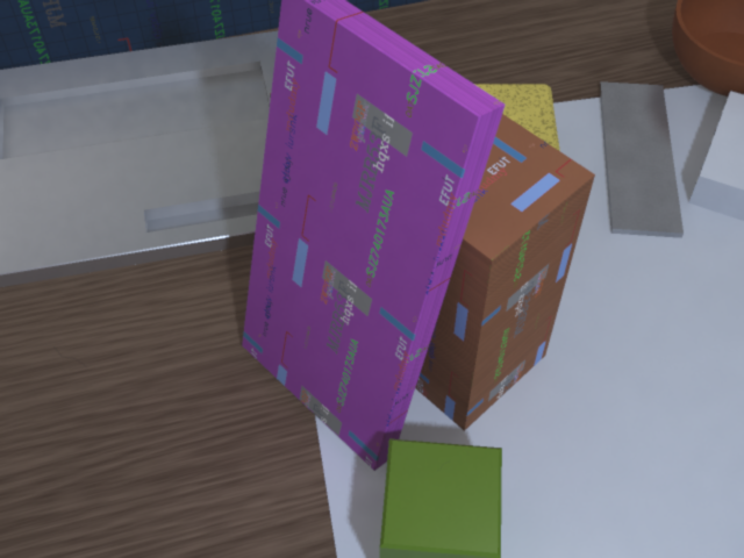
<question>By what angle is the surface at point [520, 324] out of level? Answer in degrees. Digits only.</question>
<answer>90</answer>
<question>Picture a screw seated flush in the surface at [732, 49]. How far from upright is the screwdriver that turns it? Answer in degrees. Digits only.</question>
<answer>0</answer>
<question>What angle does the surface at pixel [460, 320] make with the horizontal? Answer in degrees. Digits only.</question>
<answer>90</answer>
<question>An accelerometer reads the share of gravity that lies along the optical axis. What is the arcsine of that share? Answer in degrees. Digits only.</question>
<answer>53</answer>
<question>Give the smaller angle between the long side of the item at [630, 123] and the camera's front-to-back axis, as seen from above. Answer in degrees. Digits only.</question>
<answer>5</answer>
